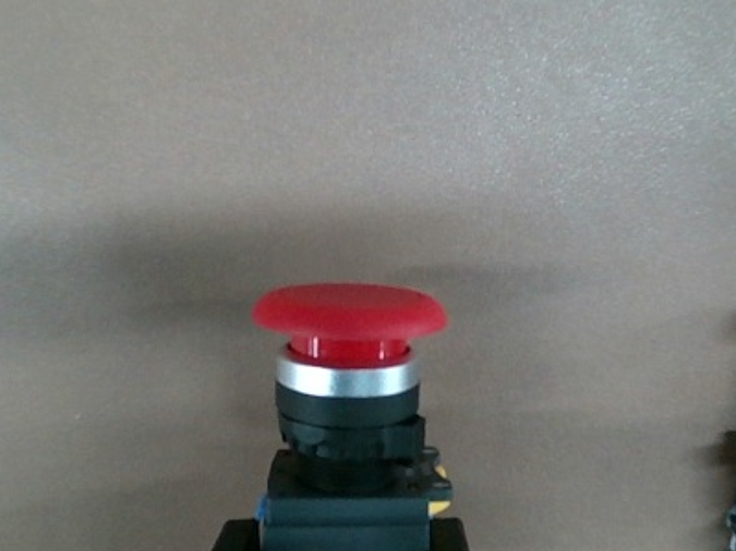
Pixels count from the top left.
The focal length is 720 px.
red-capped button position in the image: x=345, y=406
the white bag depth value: not in the image
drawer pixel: not in view
